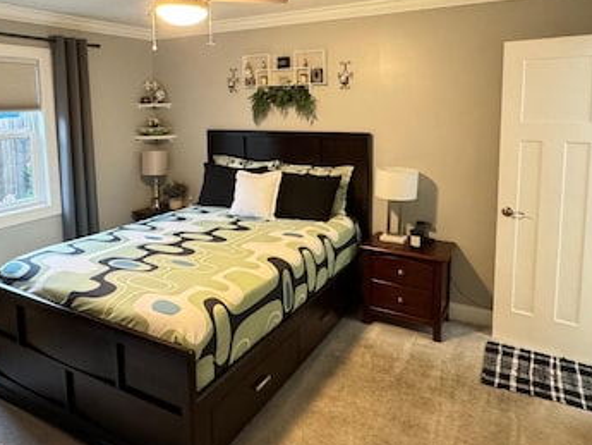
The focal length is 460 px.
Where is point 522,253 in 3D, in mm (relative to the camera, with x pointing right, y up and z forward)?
(1464, -170, 3097)

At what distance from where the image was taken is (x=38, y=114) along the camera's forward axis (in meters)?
3.58

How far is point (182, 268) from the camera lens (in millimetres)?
2501

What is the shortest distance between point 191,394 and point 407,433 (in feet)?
3.78

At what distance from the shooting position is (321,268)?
3.05 metres

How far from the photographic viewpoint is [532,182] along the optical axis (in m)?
2.95

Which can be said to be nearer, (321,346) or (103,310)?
(103,310)

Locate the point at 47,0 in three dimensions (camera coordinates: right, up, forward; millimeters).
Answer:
(-1779, 1585, 3019)

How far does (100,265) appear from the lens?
252 centimetres

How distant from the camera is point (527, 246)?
307cm

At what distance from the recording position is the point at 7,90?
3333 mm

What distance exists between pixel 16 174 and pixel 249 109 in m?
1.98

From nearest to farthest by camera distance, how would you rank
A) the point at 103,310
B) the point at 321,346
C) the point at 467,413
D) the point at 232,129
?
1. the point at 103,310
2. the point at 467,413
3. the point at 321,346
4. the point at 232,129

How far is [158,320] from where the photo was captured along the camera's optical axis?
2018 mm

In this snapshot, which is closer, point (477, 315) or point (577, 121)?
point (577, 121)

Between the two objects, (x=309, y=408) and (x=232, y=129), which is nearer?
(x=309, y=408)

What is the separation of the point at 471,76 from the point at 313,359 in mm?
2199

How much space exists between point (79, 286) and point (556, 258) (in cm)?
277

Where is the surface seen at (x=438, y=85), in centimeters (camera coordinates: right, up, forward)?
(104, 102, 328)

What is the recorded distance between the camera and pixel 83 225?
3907 mm

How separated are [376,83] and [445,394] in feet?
7.05

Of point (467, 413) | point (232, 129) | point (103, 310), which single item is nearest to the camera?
point (103, 310)

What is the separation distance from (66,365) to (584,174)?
302 cm
